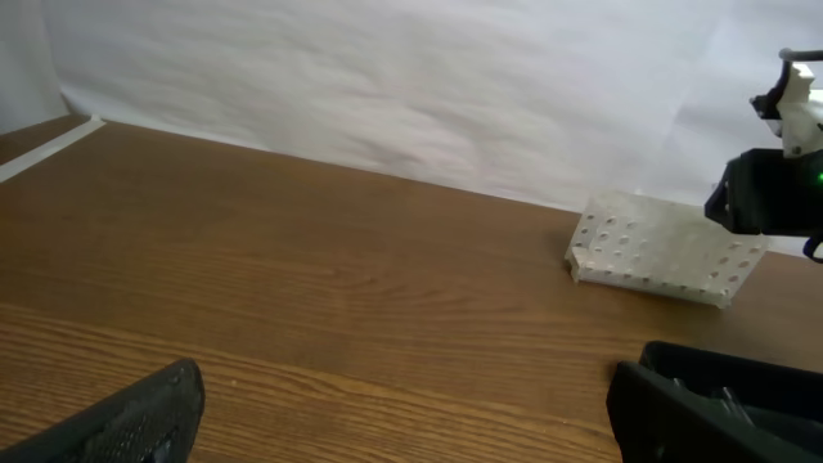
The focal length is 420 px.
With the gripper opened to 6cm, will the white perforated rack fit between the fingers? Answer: No
